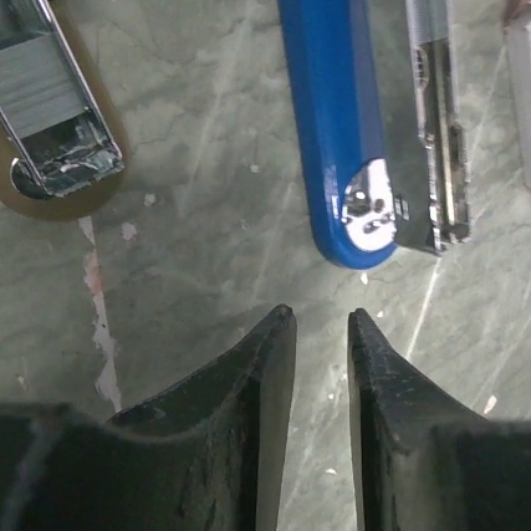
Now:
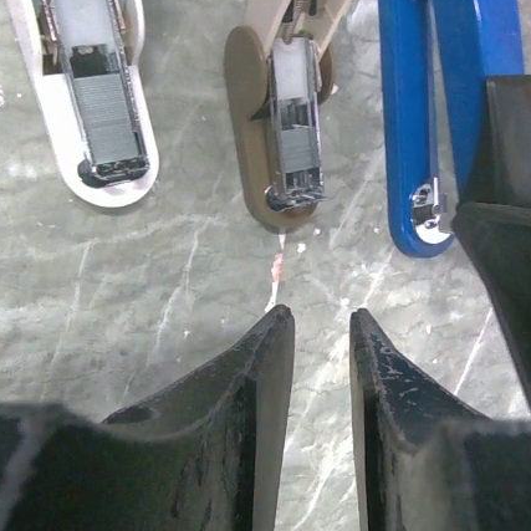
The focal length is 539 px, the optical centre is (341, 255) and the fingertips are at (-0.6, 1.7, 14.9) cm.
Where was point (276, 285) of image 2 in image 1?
[101, 299]
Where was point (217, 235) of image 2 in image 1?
out of view
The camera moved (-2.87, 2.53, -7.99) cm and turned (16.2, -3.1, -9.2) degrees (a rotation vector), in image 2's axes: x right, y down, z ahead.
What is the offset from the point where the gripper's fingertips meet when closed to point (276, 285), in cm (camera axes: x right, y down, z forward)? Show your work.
Same point in image 1: (101, 299)
Lens distortion: small
With the camera's turn undone = (101, 299) rotated by (-16.2, 3.1, 9.2) degrees = (107, 417)
Parallax in x = 107 - 276 = -169 px
Pixels from centre = 107 - 341 = -234 px
Depth = (focal length * move right - pixels from centre * move ahead) / parallax = (539 * (-2.87) - (-234) * (-7.99)) / (-169) = (-1546.93 - 1869.66) / (-169) = -3416.59 / (-169) = 20.2 cm
Right of the camera = (x - centre x) * depth / focal length = (276 - 341) * 20.2 / 539 = -2.4 cm
Down from the camera = (y - centre y) * depth / focal length = (285 - 255) * 20.2 / 539 = 1.1 cm
Offset = (right, down, depth) - fingertips = (-2.4, 1.1, 20.2) - (-0.6, 1.7, 14.9) = (-1.8, -0.6, 5.3) cm
Would the fingertips close on that exact spot? no
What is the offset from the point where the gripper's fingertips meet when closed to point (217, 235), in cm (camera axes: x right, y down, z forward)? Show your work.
Same point in image 1: out of view, so can't triangulate
Depth by eye: about 18.4 cm
Right of the camera = (x - centre x) * depth / focal length = (217 - 341) * 18.4 / 539 = -4.2 cm
Down from the camera = (y - centre y) * depth / focal length = (235 - 255) * 18.4 / 539 = -0.7 cm
Offset = (right, down, depth) - fingertips = (-4.2, -0.7, 18.4) - (-0.6, 1.7, 14.9) = (-3.6, -2.4, 3.5) cm
Would the fingertips close on that exact spot? no
